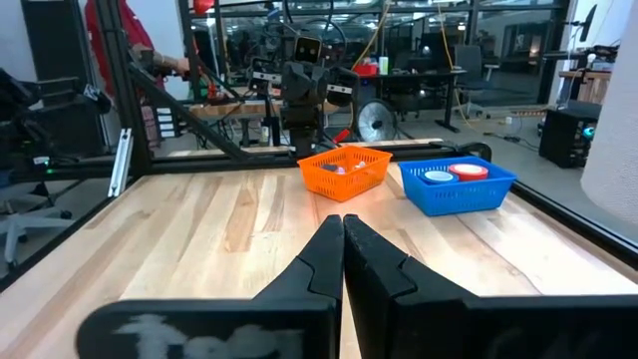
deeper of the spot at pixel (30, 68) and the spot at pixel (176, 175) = The spot at pixel (30, 68).
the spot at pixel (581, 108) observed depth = 3.0 metres.
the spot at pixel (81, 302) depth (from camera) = 0.3 metres.
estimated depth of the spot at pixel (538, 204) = 0.5 metres.
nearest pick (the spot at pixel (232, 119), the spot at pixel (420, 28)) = The spot at pixel (232, 119).
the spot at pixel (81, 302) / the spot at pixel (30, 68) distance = 3.8 metres.
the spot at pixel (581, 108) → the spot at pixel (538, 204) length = 3.4 metres.
